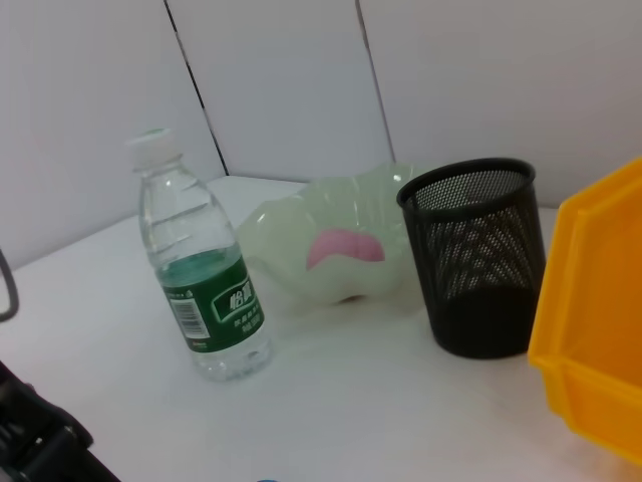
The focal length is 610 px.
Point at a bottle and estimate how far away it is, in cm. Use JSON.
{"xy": [201, 291], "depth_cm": 40.3}
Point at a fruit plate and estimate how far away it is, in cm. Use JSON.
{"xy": [331, 251], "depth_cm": 47.7}
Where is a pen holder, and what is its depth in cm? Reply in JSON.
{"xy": [476, 260], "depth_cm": 35.1}
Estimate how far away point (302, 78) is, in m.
0.743
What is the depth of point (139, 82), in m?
0.900
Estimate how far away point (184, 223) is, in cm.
39.7
